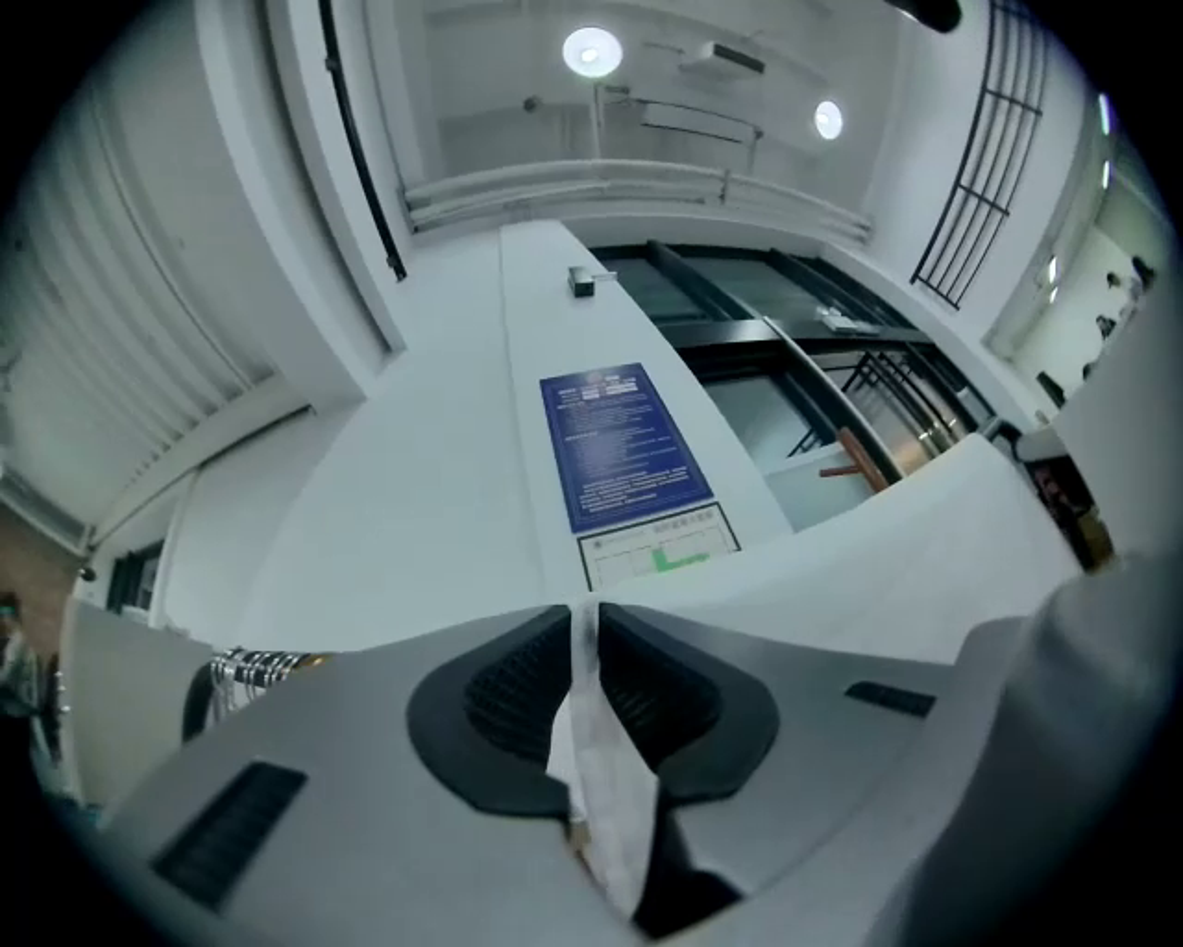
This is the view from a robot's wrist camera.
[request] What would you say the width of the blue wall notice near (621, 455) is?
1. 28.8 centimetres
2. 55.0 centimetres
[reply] 1. 28.8 centimetres
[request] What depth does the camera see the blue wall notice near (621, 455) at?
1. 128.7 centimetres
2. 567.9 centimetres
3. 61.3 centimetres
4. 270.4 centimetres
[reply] 3. 61.3 centimetres
